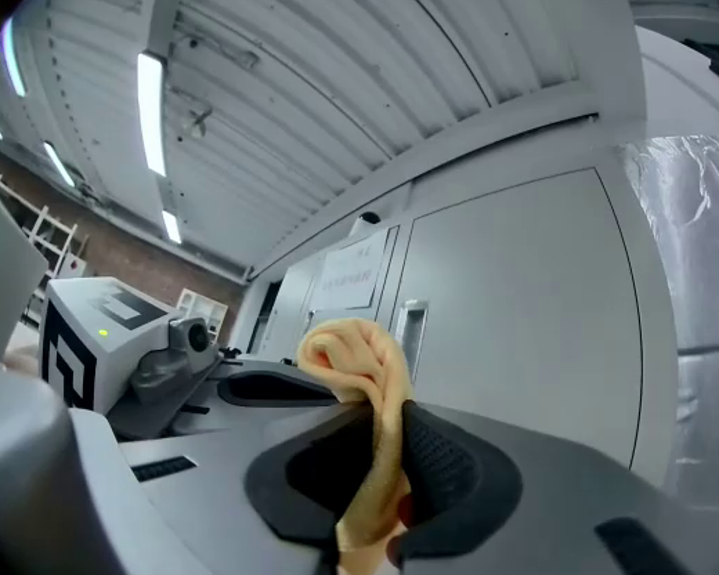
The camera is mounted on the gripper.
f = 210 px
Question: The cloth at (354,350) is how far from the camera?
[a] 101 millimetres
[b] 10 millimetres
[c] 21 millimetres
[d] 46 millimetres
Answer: [a] 101 millimetres

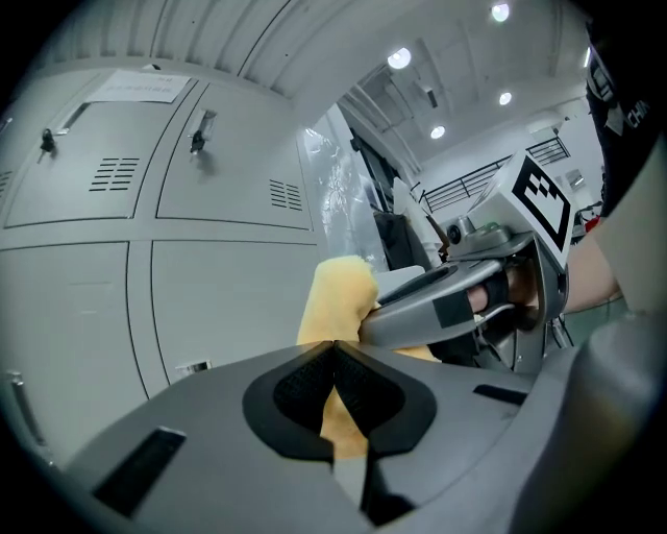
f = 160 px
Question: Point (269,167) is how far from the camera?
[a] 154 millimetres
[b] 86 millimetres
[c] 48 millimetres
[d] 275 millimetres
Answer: [d] 275 millimetres

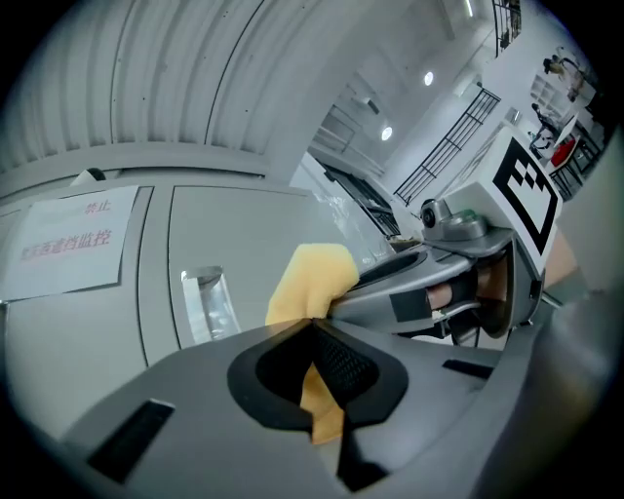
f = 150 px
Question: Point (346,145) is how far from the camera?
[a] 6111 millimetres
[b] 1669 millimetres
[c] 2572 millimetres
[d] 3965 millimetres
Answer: [d] 3965 millimetres

